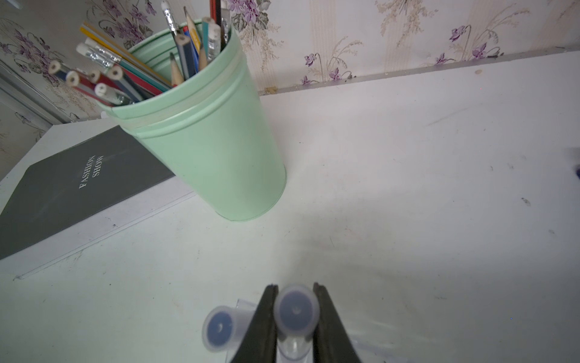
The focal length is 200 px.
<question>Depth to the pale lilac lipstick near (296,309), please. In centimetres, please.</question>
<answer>7.6 cm</answer>
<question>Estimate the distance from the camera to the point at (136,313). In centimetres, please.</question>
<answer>21.1 cm</answer>
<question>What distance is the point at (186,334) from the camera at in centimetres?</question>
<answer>19.2 cm</answer>
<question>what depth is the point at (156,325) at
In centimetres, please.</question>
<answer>20.1 cm</answer>
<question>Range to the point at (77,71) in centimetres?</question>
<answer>10.6 cm</answer>
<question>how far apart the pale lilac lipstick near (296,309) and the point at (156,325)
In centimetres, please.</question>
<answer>20.4 cm</answer>
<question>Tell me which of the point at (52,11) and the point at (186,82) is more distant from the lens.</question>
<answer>the point at (52,11)</answer>
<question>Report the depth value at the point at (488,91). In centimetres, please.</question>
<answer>27.6 cm</answer>
